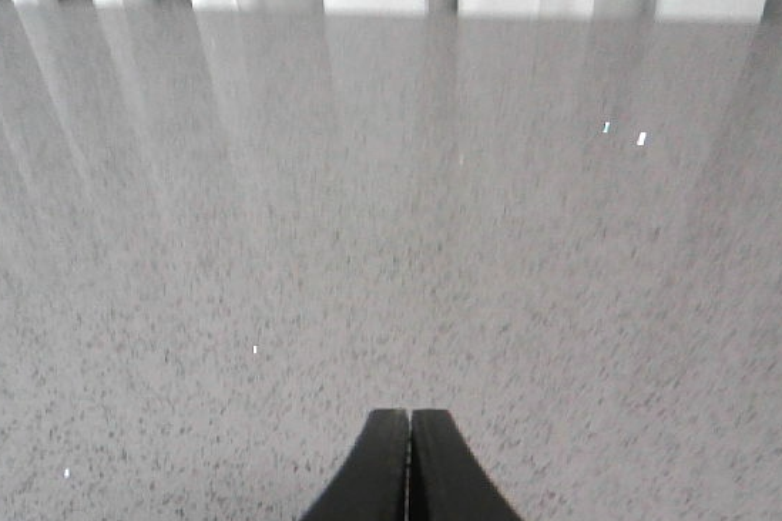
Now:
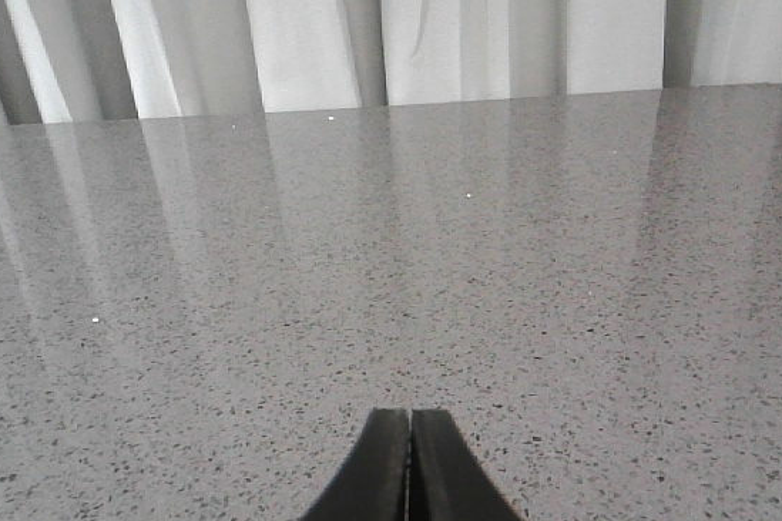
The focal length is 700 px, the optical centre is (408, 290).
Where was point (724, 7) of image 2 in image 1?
out of view
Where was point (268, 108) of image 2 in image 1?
[328, 5]
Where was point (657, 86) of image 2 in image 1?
[755, 19]
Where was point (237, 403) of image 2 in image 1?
[309, 450]
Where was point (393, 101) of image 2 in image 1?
[464, 9]
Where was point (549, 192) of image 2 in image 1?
[620, 183]
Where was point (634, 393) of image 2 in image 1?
[678, 488]
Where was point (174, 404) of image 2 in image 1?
[252, 443]
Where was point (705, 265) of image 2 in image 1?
[769, 318]
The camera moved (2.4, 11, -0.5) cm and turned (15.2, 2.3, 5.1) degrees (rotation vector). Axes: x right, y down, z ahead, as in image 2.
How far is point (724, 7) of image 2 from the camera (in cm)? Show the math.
Same point in image 1: out of view, so can't triangulate
Depth: about 68.3 cm
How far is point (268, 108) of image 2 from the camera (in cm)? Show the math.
Same point in image 1: (328, 5)
Lens distortion: small
With the camera's turn undone = (328, 5) rotated by (-15.2, -2.3, -5.1) degrees = (290, 212)
Disparity in y = 212 - 108 = 104 px
Pixels from centre = 212 - 290 = -78 px
Depth = (focal length * move down - pixels from centre * move ahead) / disparity = (700 * 11 - (-78) * (-0.5)) / 104 = (7700 - 39) / 104 = 7661 / 104 = 73.7 cm
